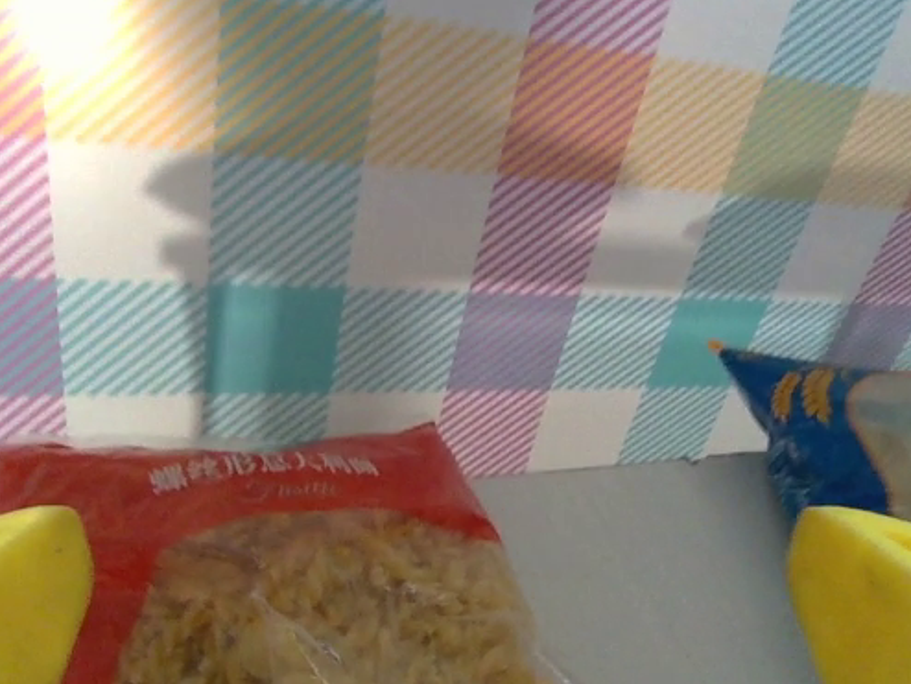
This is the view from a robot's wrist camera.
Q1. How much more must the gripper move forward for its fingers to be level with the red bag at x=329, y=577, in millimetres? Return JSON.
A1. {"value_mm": 80}

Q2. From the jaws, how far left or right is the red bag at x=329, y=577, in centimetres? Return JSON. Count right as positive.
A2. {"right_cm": -3.0}

